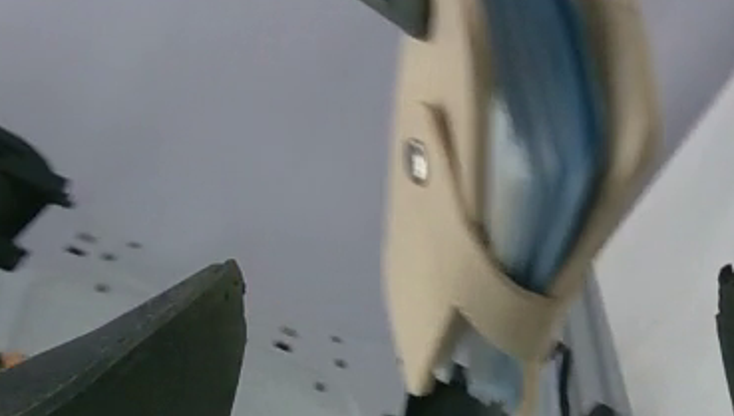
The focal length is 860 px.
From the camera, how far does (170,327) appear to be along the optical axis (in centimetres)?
11.9

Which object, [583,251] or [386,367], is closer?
[583,251]

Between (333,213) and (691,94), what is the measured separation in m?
0.319

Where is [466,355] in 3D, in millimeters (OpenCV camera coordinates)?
(24, 35, 205)

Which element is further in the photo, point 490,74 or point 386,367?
point 386,367

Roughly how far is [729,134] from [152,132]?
46.2 cm

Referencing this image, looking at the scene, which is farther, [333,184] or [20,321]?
[333,184]

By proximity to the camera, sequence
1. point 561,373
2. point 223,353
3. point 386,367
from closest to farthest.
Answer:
point 223,353 → point 386,367 → point 561,373

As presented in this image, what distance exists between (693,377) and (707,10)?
313 mm

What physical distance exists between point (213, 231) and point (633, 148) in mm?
660

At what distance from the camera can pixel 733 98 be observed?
59.6cm

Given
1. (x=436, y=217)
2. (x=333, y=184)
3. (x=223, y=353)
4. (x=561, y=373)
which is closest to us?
(x=223, y=353)

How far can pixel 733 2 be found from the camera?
24.95 inches

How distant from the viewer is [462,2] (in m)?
0.155

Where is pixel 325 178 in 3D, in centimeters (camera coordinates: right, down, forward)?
(-3.2, -2.6, 74.4)

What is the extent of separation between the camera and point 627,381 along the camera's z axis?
53.9cm

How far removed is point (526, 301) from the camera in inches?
6.44

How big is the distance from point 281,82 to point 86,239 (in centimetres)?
31.7

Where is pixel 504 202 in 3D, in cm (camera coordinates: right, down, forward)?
(2.6, -0.1, 16.0)

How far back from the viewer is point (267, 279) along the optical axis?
0.797m

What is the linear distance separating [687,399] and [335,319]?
15.67 inches

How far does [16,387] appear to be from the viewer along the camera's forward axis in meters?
0.097

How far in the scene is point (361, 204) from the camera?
750 millimetres
